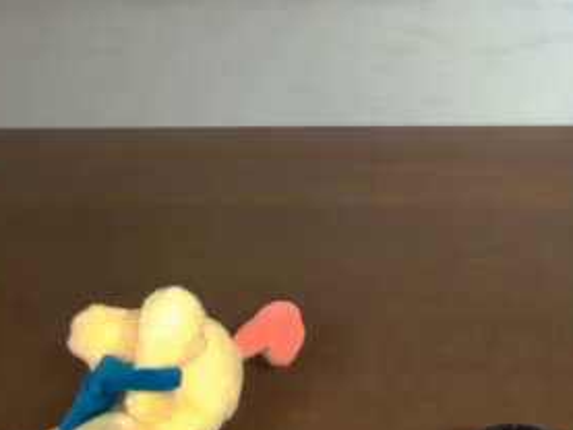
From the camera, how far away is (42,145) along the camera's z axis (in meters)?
0.68

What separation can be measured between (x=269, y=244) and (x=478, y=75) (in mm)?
258

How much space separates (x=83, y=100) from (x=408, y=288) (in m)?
0.42

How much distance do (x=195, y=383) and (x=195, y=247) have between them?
200mm

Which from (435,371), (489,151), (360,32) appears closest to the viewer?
(435,371)

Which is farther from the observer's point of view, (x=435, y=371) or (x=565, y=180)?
(x=565, y=180)

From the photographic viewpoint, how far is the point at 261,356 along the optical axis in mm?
371

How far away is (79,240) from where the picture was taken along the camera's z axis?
508mm

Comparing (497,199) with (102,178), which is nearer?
(497,199)

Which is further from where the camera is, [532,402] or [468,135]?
[468,135]

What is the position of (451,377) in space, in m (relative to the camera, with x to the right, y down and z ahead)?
(0.085, 0.084, 0.336)

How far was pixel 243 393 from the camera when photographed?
0.35m

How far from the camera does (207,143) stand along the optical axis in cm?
63.8

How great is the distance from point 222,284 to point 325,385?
0.387ft

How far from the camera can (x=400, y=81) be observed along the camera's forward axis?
603mm

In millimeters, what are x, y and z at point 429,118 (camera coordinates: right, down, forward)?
(133, -89, 615)

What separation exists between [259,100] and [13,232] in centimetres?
24.4

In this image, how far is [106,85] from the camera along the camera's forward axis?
678mm

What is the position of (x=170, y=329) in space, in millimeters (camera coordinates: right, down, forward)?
(-47, 48, 286)

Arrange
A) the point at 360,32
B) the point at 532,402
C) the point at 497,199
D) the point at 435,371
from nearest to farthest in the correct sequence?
1. the point at 532,402
2. the point at 435,371
3. the point at 497,199
4. the point at 360,32

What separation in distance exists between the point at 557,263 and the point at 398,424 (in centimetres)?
16.6

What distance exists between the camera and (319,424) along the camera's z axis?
0.32 metres

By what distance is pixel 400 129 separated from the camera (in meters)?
0.62
